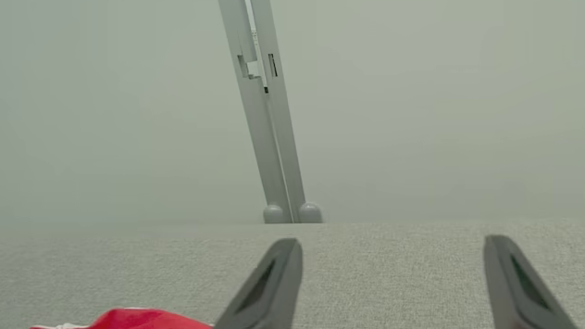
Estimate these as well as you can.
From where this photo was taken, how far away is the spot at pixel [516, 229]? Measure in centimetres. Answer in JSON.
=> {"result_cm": 40.9}
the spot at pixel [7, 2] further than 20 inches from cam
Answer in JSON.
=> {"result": true}
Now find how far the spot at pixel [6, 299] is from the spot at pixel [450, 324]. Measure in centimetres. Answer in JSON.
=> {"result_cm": 38.6}
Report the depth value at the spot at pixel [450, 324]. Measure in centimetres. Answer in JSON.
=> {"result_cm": 29.1}
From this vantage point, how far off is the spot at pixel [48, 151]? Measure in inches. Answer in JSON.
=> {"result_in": 36.9}
